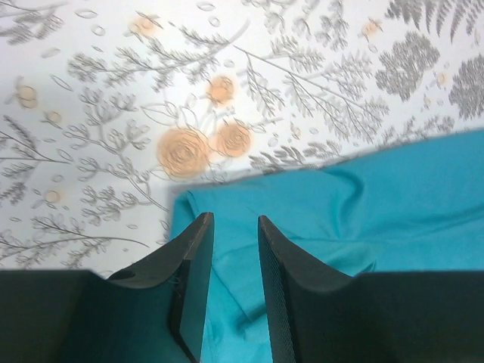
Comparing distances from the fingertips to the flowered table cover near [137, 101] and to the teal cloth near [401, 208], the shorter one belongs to the flowered table cover.
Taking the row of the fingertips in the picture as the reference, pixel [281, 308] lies below it.
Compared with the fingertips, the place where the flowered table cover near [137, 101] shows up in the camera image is higher.
